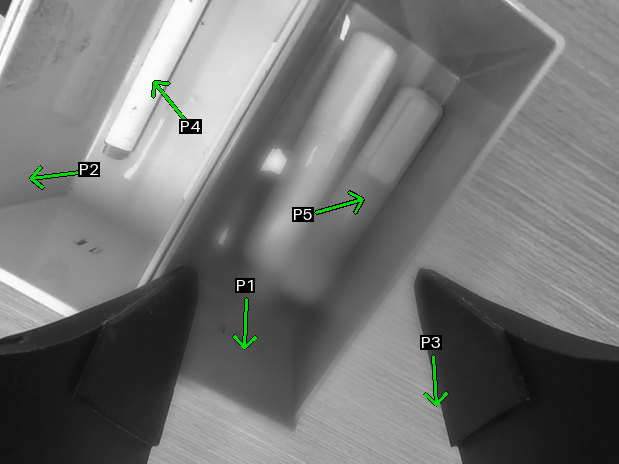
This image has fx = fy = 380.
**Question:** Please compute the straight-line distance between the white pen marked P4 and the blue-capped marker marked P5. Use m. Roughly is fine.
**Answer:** 0.11 m

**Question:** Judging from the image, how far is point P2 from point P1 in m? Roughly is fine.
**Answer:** 0.12 m

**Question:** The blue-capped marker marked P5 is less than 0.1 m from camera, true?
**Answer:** nope

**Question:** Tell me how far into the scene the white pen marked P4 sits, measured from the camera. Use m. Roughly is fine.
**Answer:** 0.18 m

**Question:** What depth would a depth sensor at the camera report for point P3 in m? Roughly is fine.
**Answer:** 0.22 m

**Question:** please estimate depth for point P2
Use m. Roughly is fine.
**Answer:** 0.17 m

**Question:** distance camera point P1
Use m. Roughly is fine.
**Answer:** 0.17 m

